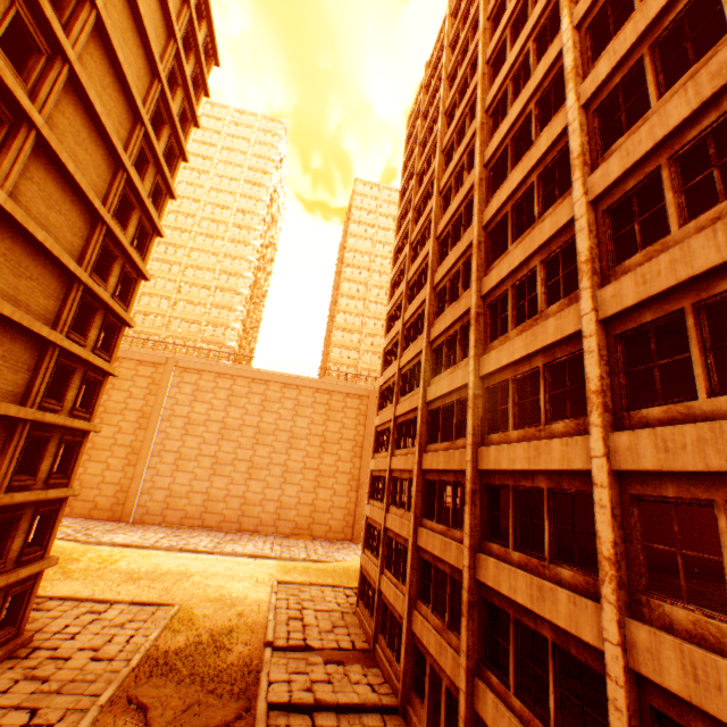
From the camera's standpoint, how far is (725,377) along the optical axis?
410 inches

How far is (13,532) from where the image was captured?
47.6ft

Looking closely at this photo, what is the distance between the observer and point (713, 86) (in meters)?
5.98

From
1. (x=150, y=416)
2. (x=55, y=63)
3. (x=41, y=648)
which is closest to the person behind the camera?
(x=55, y=63)

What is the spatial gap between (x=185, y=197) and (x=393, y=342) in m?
53.5

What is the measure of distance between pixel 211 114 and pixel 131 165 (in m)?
61.8

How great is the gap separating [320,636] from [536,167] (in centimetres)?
2297

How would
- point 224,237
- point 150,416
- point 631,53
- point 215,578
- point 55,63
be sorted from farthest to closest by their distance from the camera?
1. point 224,237
2. point 150,416
3. point 215,578
4. point 55,63
5. point 631,53

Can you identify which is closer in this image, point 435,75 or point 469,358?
point 469,358

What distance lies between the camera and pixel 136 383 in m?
42.5

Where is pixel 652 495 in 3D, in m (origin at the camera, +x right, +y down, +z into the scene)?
(4.76, 2.18, 5.98)

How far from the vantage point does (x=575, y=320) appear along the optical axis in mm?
8219

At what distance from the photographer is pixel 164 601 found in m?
21.9

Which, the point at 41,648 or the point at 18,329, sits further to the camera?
the point at 41,648

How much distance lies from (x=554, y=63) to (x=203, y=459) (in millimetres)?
43921

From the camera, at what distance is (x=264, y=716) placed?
12141mm

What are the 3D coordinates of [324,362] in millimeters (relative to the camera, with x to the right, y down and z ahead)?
(-6725, -97, 62375)

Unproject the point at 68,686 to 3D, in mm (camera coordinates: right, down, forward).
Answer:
(-10960, 12016, 13516)

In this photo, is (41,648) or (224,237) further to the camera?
(224,237)

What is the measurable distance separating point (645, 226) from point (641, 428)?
599cm

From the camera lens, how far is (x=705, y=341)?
564 cm

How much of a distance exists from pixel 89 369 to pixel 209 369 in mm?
27135

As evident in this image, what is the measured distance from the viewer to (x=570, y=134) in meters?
9.42
